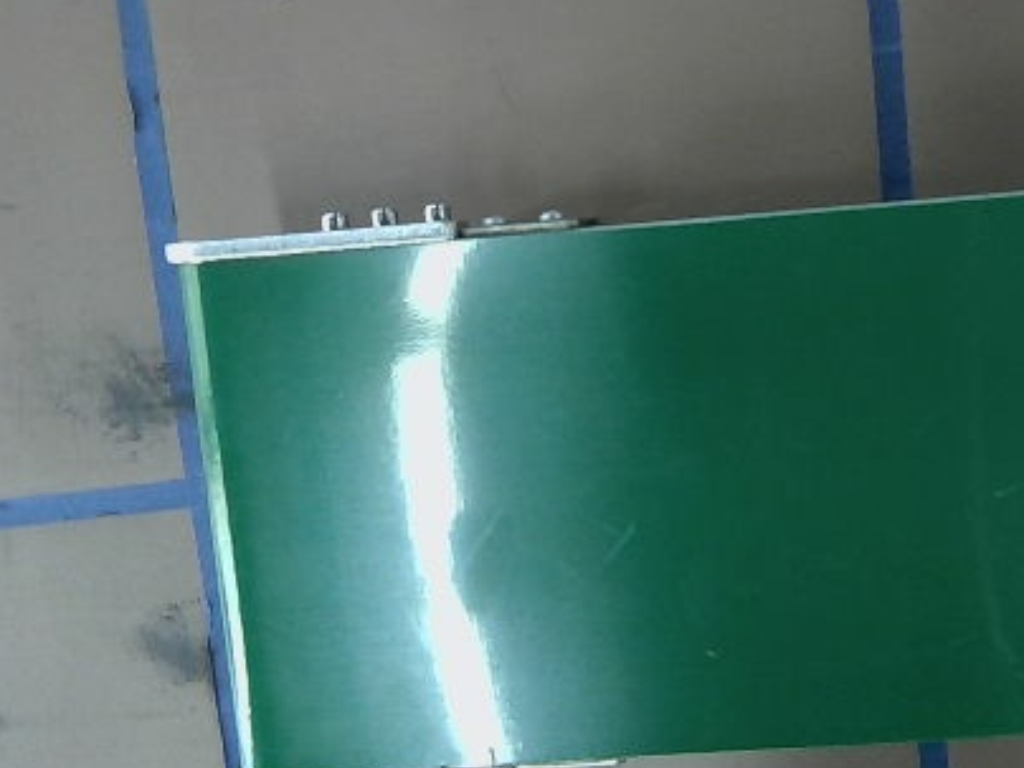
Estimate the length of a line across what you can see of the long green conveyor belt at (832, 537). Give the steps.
Actual span ≈ 14.8 cm
Endpoints: (807, 214), (849, 742)
Span in the image = sqrt((849 - 807)^2 + (742 - 214)^2) = 530 px
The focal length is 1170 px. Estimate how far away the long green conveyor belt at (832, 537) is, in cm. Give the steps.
Depth = focal length * actual span / span in the image = 1170 * 14.8 / 530 = 32.7 cm
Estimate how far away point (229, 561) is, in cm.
33.0
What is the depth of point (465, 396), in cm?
32.4
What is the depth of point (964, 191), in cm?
37.9
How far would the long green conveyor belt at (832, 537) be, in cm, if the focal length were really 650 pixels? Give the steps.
Depth = focal length * actual span / span in the image = 650 * 14.8 / 530 = 18.2 cm
